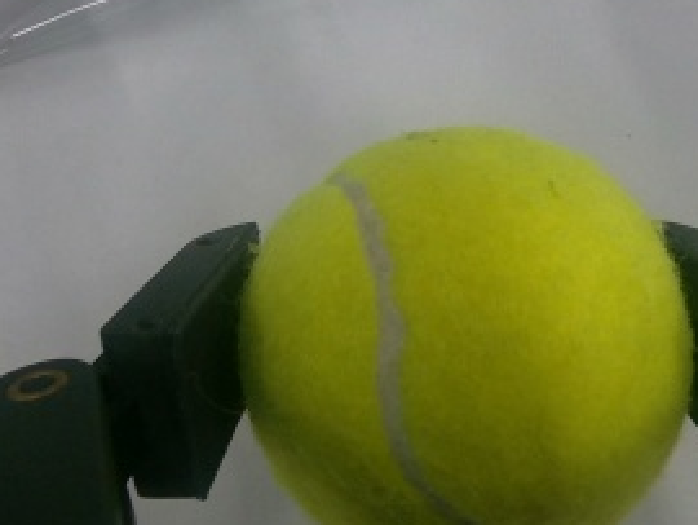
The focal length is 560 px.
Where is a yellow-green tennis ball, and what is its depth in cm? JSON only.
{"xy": [469, 337], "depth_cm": 6.3}
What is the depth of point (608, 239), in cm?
7.0
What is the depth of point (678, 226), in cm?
9.9
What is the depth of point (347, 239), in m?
0.069
